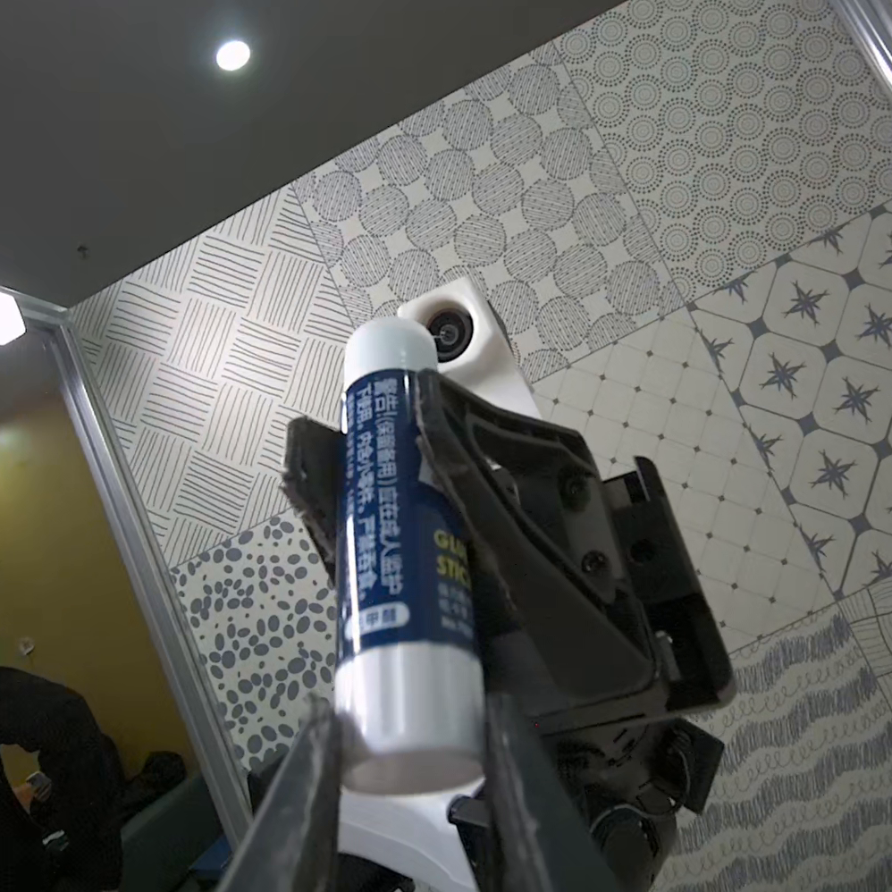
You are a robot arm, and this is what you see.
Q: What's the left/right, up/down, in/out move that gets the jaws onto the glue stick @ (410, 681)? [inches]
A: 0.0 inches right, 0.5 inches up and 0.1 inches back, gripper frame.
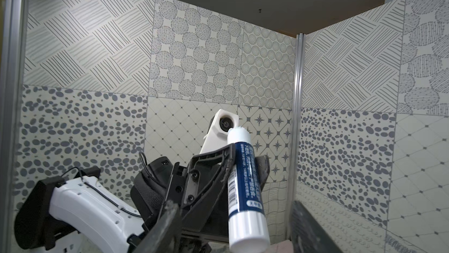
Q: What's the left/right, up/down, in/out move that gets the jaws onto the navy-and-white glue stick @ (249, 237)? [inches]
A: 0.3 inches right, 0.9 inches down and 0.1 inches forward, gripper frame.
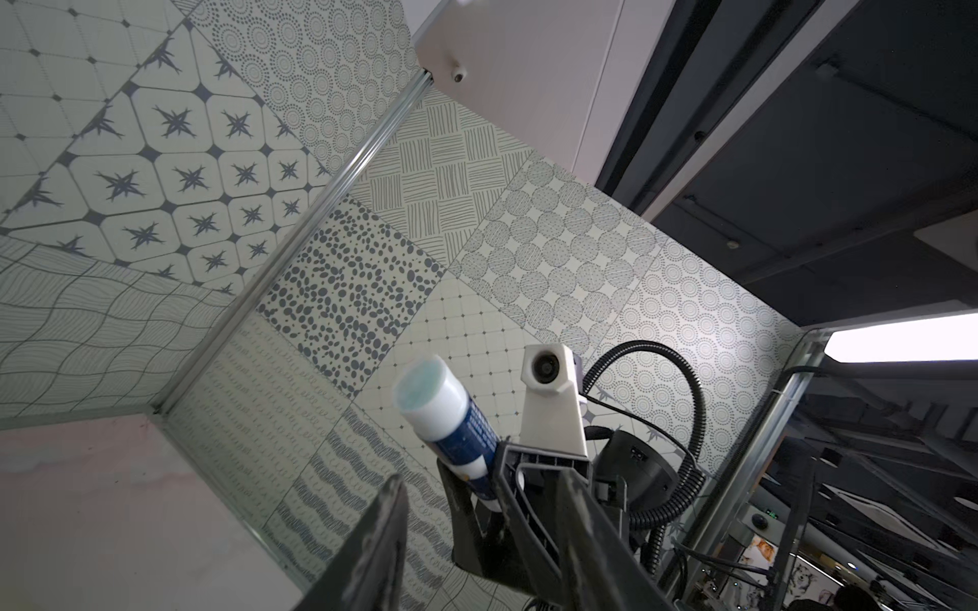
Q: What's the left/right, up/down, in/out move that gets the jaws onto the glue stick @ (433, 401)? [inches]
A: 0.7 inches left, 0.1 inches up and 1.2 inches forward, gripper frame.
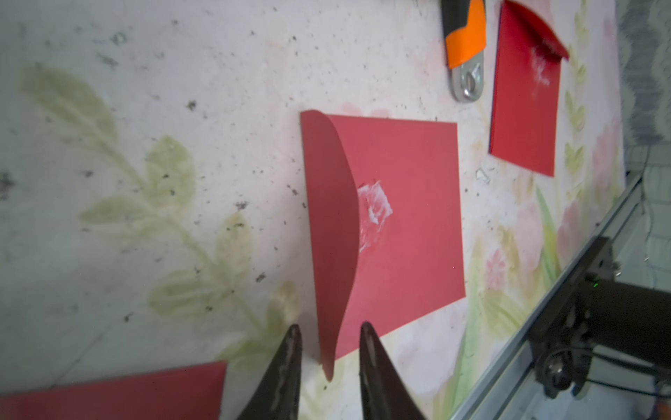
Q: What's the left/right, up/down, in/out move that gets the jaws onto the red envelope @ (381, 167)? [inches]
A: 1.0 inches right, 1.9 inches up and 2.3 inches forward, gripper frame.
